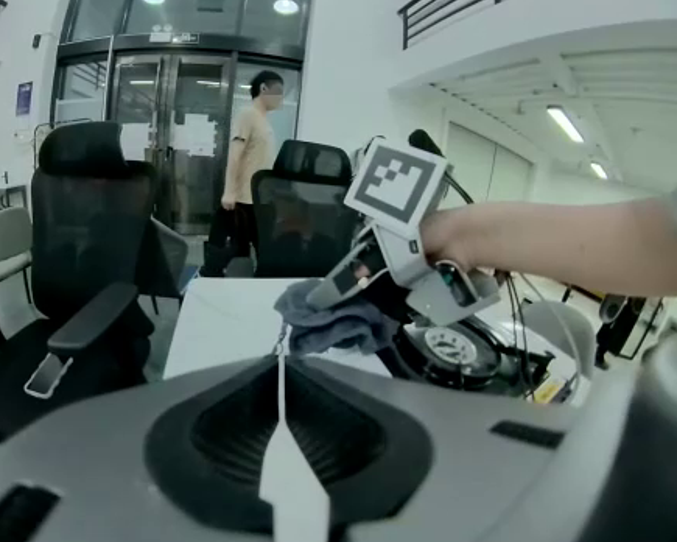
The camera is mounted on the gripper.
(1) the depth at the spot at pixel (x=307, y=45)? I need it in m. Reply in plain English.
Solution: Looks like 2.20 meters.
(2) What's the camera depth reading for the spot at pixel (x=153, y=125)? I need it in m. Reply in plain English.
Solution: About 1.97 meters.
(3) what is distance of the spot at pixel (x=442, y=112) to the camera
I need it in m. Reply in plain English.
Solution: That's 3.19 meters.
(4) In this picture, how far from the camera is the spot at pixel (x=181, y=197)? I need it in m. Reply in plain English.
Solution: 2.52 meters from the camera.
